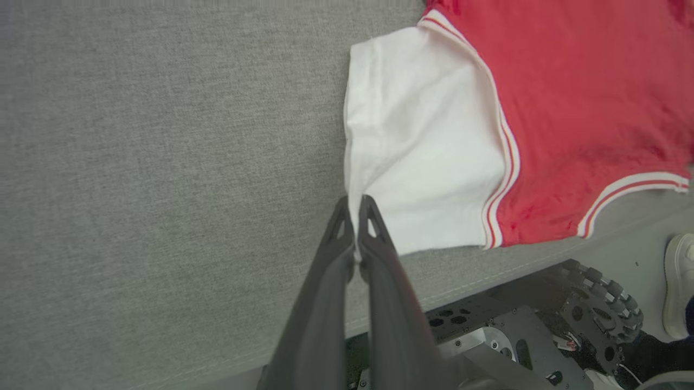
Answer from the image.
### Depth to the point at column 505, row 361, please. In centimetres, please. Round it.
33

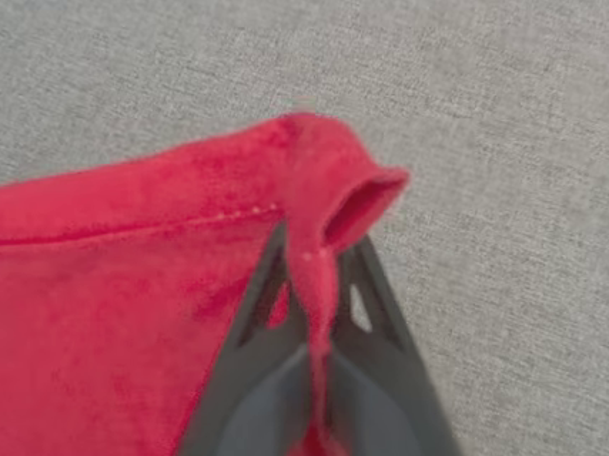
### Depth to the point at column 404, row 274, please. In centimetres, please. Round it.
23

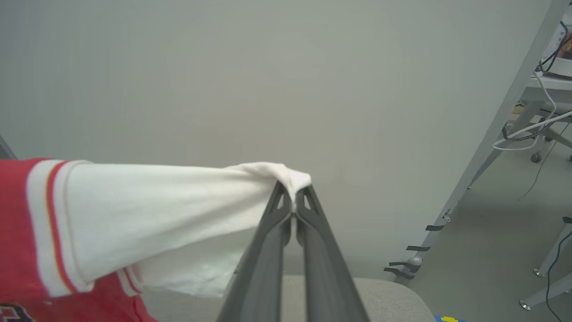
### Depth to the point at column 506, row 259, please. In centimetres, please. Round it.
95

